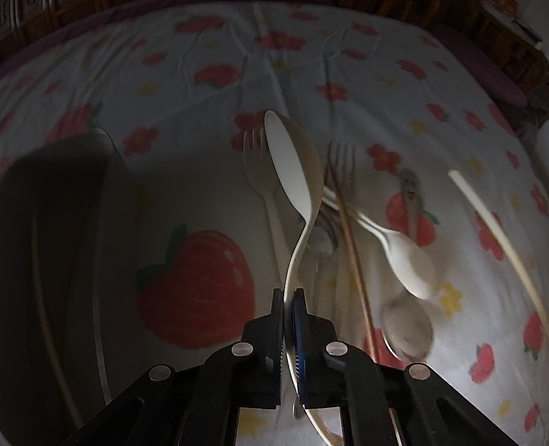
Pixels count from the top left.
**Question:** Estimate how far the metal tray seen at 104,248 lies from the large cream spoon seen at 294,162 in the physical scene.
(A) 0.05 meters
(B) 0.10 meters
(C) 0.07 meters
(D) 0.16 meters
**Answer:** (B) 0.10 meters

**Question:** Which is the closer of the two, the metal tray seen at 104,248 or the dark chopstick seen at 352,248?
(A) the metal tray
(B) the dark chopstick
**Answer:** (A) the metal tray

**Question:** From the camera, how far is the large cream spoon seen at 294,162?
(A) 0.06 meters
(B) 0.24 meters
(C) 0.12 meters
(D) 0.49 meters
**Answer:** (C) 0.12 meters

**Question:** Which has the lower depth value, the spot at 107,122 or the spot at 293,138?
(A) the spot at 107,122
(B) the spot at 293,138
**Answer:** (B) the spot at 293,138

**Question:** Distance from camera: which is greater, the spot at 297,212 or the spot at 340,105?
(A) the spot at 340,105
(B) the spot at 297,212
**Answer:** (A) the spot at 340,105

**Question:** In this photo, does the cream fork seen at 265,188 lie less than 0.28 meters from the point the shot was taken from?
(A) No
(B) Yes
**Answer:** (B) Yes

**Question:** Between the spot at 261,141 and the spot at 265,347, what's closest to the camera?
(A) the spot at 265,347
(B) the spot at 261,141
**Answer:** (A) the spot at 265,347

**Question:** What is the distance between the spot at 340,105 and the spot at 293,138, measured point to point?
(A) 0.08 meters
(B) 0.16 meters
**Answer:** (B) 0.16 meters

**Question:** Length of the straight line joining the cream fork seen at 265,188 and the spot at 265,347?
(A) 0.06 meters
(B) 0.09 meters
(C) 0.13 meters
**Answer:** (C) 0.13 meters

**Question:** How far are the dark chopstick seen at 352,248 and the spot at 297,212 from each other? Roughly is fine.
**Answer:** 0.05 meters

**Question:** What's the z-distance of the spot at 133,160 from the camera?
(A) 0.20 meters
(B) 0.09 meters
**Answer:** (A) 0.20 meters

